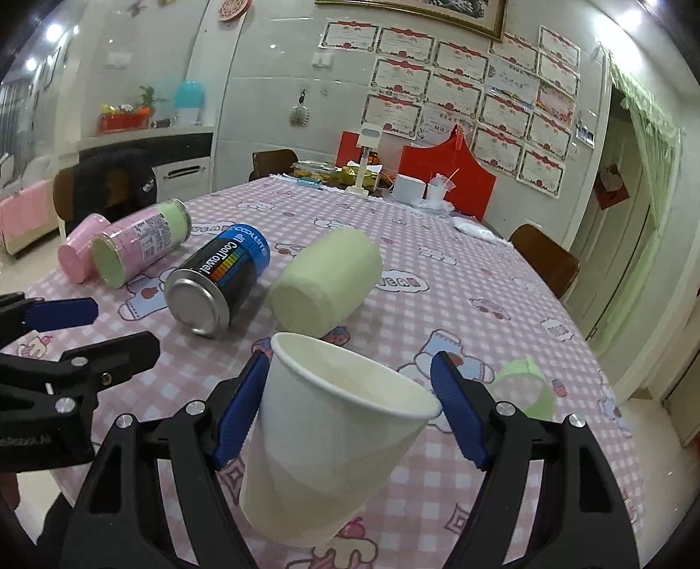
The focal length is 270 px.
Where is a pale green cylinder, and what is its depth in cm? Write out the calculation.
Position in the image: (331, 277)
Edge pixels: (298, 254), (352, 312)
Size in the image = √((352 - 298)² + (312 - 254)²) = 79 px
Real size ≈ 6.8 cm
Distance from the camera = focal length × real size / size in the image = 270 × 6.8 / 79 = 23.2 cm
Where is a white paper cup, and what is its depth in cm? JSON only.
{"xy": [339, 417], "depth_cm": 6.9}
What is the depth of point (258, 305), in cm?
26.0
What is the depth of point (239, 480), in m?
0.12
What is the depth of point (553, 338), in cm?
32.6
